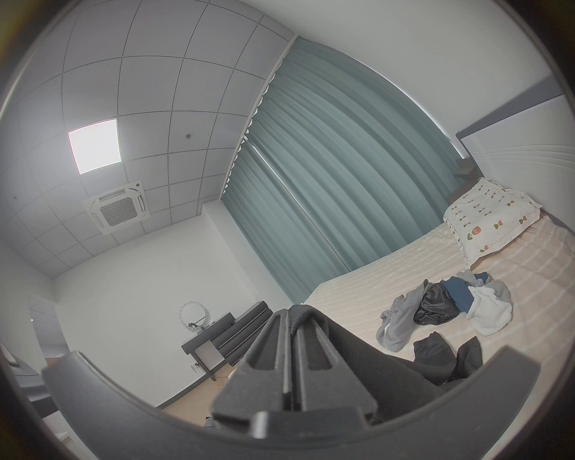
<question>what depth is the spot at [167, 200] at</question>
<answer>89.5 in</answer>
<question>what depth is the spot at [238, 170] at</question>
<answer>104.0 in</answer>
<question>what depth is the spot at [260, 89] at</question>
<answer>65.2 in</answer>
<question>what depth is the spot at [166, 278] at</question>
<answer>92.7 in</answer>
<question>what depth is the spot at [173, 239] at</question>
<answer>108.9 in</answer>
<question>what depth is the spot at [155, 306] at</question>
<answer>79.5 in</answer>
